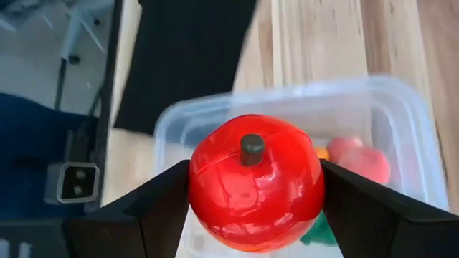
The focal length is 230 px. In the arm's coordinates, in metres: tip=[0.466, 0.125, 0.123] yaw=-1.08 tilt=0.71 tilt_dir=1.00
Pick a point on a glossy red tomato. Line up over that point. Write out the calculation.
Glossy red tomato: pixel (254, 182)
Where the gripper would land: (255, 169)
Error right in the image ≈ 0.008 m
Error up in the image ≈ -0.006 m
Image right, in the arm's axes = (cos(yaw), sin(yaw)) = (cos(-1.08), sin(-1.08)) = (0.471, -0.882)
Image up, in the arm's axes = (-sin(yaw), cos(yaw)) = (0.882, 0.471)
Move = error right × image right + error up × image up = 0.008 × (0.471, -0.882) + (-0.006) × (0.882, 0.471) = (-0.002, -0.010) m
Target = tip + move = (0.466, 0.125) + (-0.002, -0.010) = (0.464, 0.115) m
Distance to move = √((-0.002)² + (-0.010)²) = 0.010 m
Lined up already (within 0.02 m)? 0.010 < 0.02, so yes
